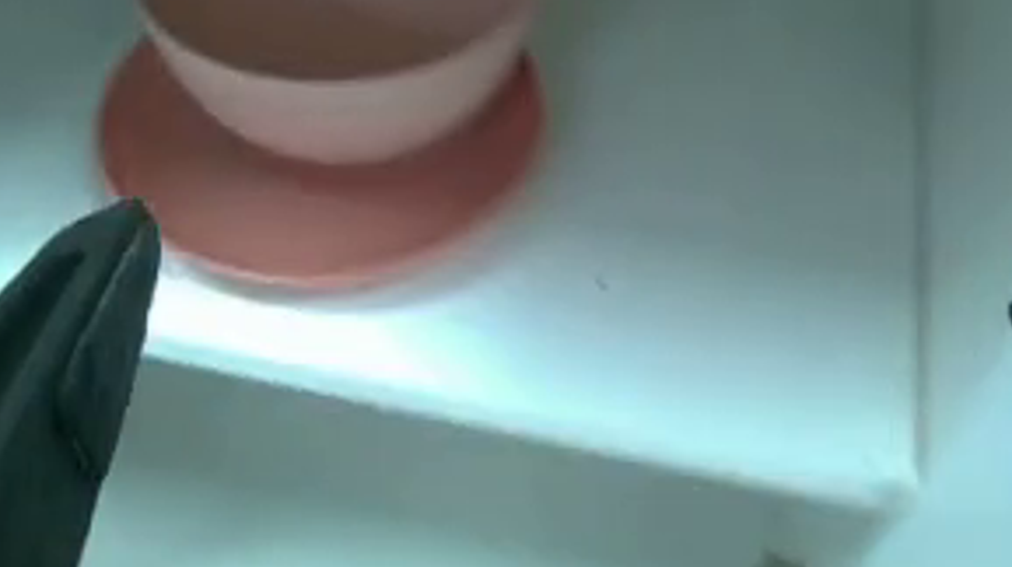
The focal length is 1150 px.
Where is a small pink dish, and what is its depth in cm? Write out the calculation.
Location: (288, 225)
Edge pixels: (105, 161), (524, 177)
Size in pixels = √((524 − 105)² + (177 − 161)²) = 419 px
Physical size ≈ 15.4 cm
Distance from the camera = focal length × physical size / size in pixels = 1150 × 15.4 / 419 = 42.3 cm
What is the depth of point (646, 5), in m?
0.484
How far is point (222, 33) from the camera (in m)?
0.424
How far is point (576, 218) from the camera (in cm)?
41.9
